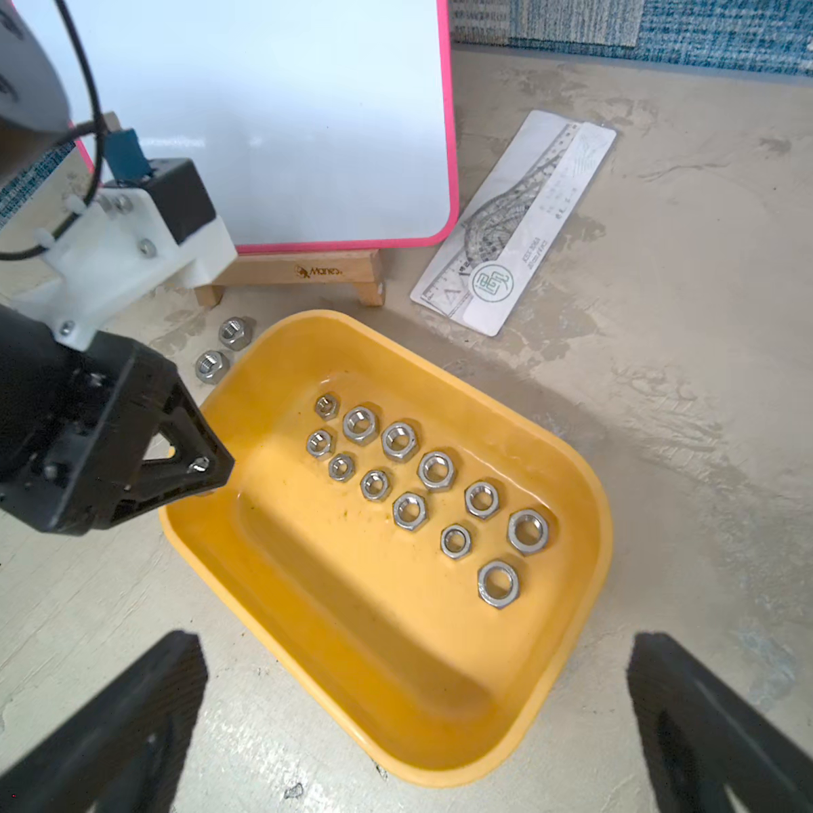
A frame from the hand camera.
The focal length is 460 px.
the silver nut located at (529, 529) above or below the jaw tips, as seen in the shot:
Above.
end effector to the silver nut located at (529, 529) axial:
16.3 cm.
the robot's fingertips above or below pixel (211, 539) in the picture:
Below.
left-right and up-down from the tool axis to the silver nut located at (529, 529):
7.0 cm to the right, 10.7 cm down.
